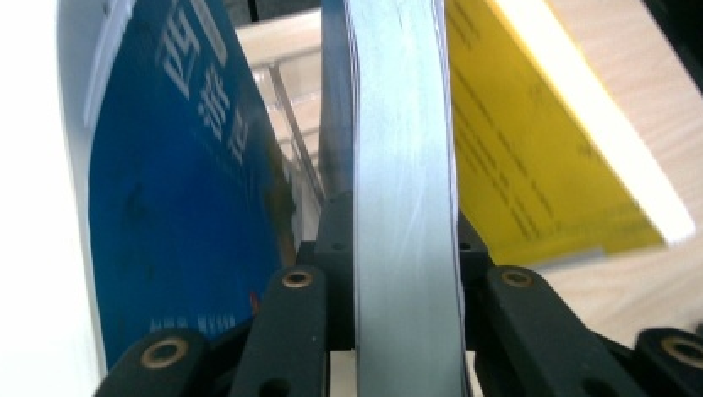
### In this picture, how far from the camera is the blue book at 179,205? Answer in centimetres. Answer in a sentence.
The distance between the lens and the blue book at 179,205 is 11.5 centimetres.

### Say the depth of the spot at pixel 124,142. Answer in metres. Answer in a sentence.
Measured from the camera, the spot at pixel 124,142 is 0.089 metres away.

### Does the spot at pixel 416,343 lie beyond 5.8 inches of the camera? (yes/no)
No

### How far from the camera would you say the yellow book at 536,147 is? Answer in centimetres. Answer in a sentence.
The camera is separated from the yellow book at 536,147 by 12.8 centimetres.

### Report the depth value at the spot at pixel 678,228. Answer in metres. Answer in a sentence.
The estimated depth of the spot at pixel 678,228 from the camera is 0.107 metres.

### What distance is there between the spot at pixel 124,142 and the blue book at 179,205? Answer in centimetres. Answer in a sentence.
In the real scene, the spot at pixel 124,142 and the blue book at 179,205 are separated by 3.0 centimetres, point to point.

